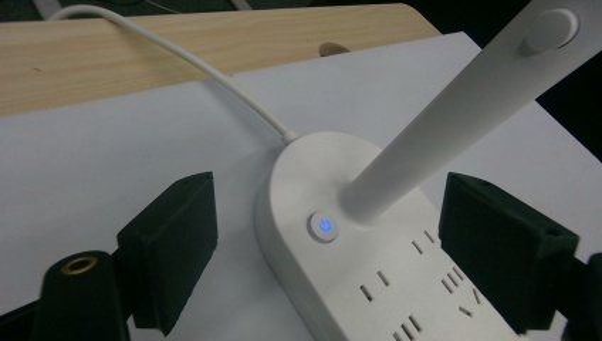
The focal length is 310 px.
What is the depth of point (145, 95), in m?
0.19
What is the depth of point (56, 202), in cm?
14.0
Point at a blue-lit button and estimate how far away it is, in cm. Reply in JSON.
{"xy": [323, 228], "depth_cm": 14.8}
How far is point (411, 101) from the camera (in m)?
0.30
